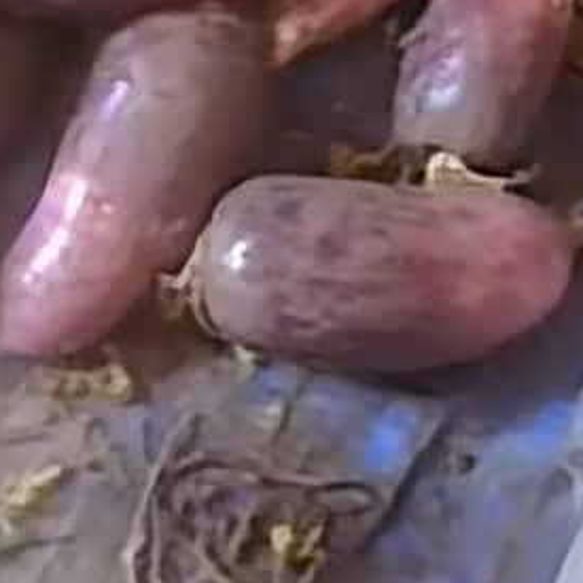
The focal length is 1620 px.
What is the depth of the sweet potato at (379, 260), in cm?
70.6
